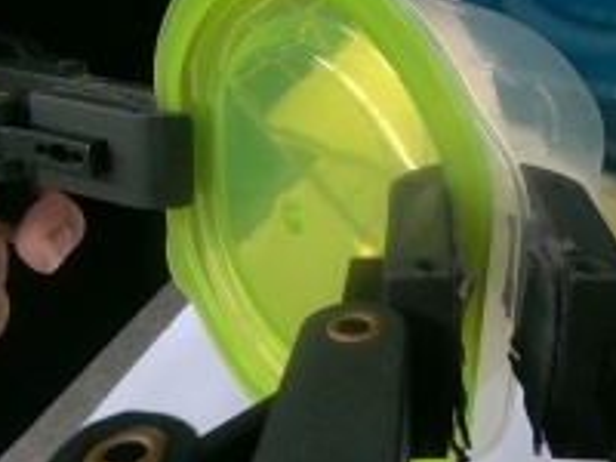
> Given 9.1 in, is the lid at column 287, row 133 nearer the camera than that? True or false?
true
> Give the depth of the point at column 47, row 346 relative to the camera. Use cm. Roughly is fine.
134 cm from the camera.
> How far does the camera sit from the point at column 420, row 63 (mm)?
It's 93 mm away.
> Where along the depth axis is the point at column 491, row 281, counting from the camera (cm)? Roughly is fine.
Approximately 10 cm.
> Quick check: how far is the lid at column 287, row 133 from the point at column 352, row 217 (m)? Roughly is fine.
Close to 0.02 m.
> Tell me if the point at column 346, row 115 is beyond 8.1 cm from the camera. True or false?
true
